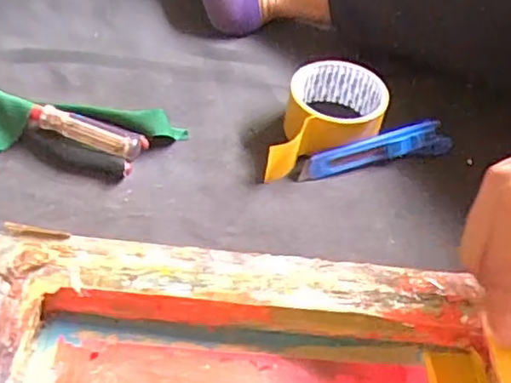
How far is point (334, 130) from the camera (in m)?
0.505
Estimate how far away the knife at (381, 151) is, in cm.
51.7
